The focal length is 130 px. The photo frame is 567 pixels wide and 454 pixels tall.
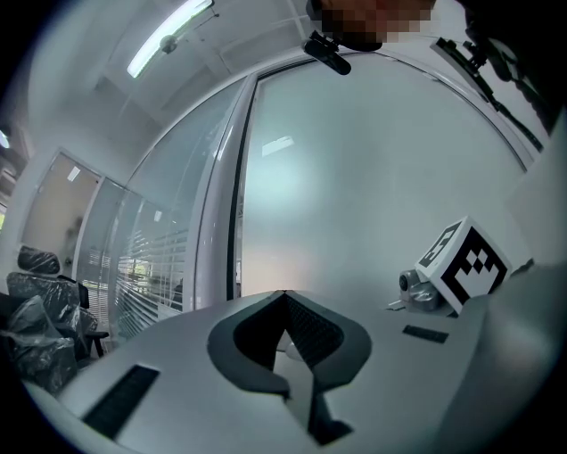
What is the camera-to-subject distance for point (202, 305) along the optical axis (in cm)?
17.6

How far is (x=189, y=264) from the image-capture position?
0.207 m

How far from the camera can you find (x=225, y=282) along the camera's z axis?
20.5 cm

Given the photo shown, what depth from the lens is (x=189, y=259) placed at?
210 millimetres

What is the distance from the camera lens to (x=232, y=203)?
266 millimetres
